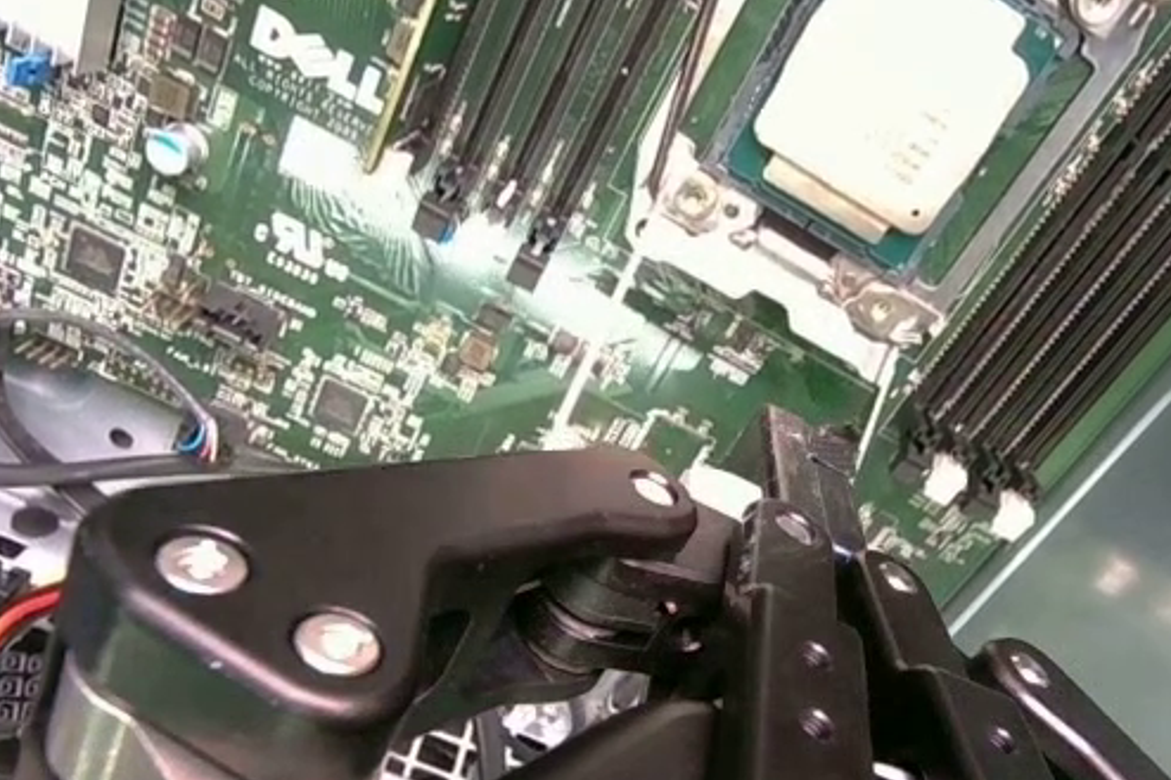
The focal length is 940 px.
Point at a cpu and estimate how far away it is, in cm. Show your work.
Pixel: (916, 100)
Edges: (801, 36), (986, 152)
Apparent size = √((986 − 801)² + (152 − 36)²) = 218 px
True size ≈ 4.3 cm
Depth = focal length × true size ÷ apparent size = 940 × 4.3 ÷ 218 = 18.5 cm
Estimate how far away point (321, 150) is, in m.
0.192
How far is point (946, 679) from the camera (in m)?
0.102
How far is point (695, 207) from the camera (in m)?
0.192
